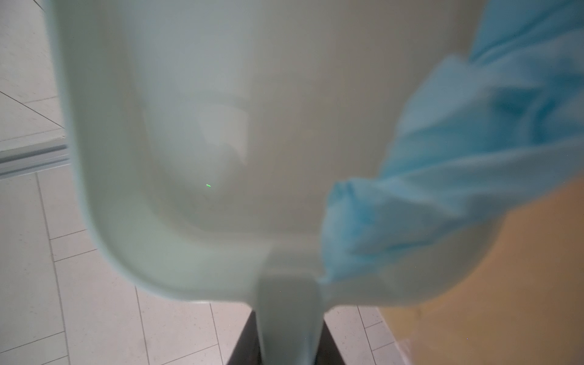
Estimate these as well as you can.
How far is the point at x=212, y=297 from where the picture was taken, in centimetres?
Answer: Approximately 11cm.
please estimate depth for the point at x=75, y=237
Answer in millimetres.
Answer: 374mm or so.
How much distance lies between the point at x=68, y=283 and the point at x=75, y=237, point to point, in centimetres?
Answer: Best guess: 7cm.
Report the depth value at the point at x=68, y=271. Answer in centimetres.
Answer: Its depth is about 36cm.
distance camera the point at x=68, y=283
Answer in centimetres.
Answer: That's 36cm.
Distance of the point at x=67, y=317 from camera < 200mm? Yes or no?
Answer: no
